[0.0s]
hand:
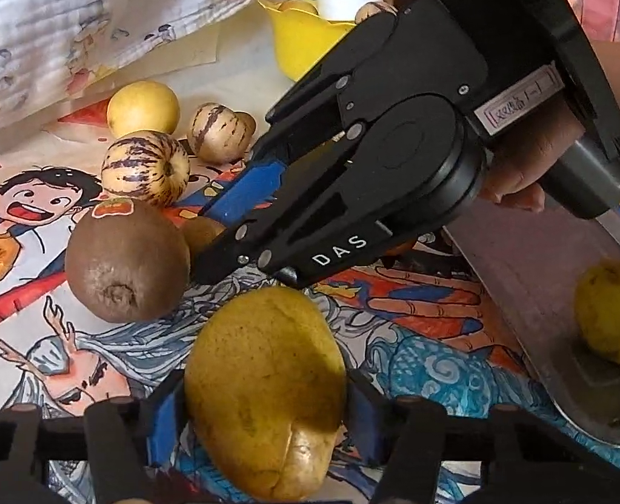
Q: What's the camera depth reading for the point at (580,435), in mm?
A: roughly 169 mm
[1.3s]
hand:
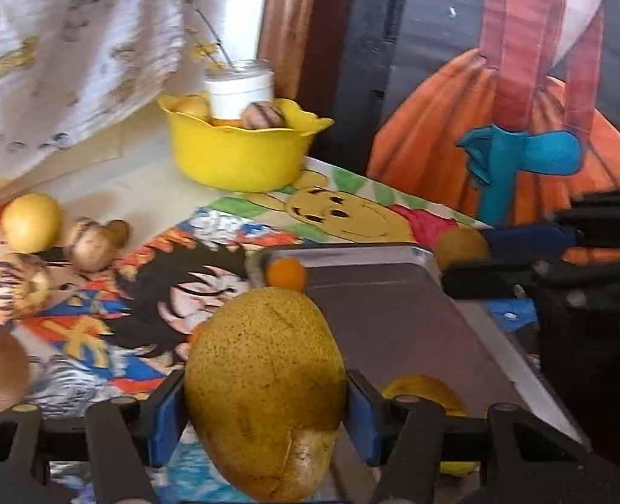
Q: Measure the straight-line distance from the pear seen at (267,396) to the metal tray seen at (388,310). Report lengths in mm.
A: roughly 289 mm
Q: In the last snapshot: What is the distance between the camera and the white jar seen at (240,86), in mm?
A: roughly 498 mm
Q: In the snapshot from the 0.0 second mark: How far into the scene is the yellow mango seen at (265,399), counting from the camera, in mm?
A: roughly 120 mm
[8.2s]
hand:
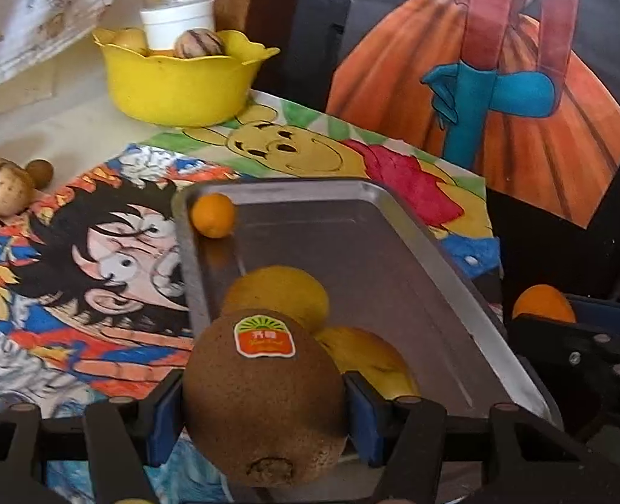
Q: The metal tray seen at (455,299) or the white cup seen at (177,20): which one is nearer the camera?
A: the metal tray
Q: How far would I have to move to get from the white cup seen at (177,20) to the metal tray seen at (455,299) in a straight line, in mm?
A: roughly 390 mm
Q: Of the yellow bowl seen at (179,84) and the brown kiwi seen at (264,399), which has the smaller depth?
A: the brown kiwi
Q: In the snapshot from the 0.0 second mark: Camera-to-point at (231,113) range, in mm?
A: roughly 315 mm
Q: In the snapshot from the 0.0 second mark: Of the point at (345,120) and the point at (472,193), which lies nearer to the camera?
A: the point at (472,193)
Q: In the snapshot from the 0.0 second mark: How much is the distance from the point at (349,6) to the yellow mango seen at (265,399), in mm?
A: roughly 457 mm
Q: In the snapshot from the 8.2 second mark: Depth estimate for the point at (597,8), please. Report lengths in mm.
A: roughly 610 mm
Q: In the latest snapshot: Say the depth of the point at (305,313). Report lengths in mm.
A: roughly 229 mm
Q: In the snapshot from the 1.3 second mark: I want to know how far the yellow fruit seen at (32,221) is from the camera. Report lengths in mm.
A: roughly 340 mm
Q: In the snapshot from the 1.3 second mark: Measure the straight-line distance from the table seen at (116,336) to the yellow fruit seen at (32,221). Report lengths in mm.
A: roughly 143 mm
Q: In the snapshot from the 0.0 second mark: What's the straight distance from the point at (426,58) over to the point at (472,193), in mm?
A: roughly 56 mm
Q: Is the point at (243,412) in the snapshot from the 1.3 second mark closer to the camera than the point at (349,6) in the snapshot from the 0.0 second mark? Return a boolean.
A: true
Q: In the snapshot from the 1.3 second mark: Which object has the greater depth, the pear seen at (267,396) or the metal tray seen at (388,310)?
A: the metal tray
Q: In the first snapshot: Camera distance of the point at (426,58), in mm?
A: roughly 149 mm
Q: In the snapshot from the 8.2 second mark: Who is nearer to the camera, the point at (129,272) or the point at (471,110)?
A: the point at (129,272)
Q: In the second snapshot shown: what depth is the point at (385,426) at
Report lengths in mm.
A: roughly 102 mm
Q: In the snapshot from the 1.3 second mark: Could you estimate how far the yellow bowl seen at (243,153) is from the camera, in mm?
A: roughly 504 mm
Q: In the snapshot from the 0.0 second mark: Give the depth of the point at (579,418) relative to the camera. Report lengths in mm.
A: roughly 170 mm
